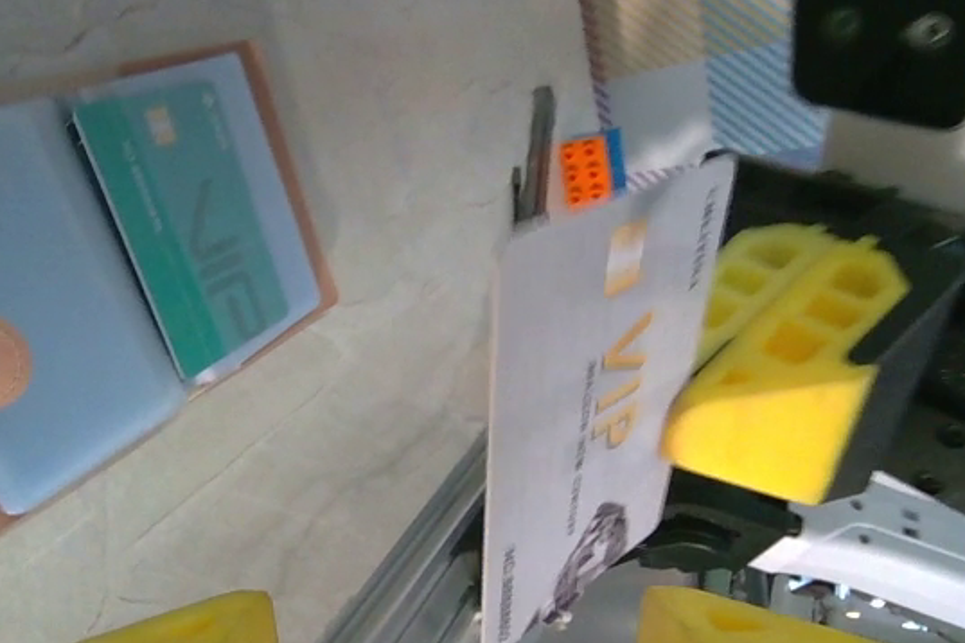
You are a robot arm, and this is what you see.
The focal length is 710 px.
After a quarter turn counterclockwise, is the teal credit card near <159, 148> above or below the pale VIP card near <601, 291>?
Below
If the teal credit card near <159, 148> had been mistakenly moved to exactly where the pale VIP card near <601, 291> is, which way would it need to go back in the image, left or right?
Left
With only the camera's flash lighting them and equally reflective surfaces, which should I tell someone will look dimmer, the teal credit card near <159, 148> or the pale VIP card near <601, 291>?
The teal credit card
